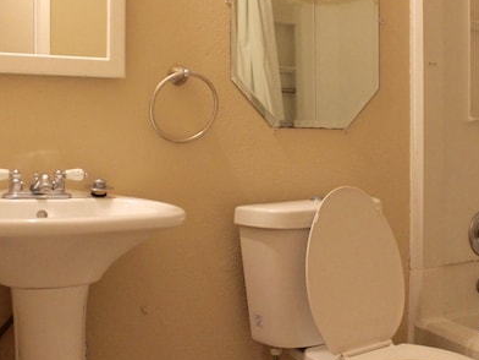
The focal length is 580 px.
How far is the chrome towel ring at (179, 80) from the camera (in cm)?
160.8
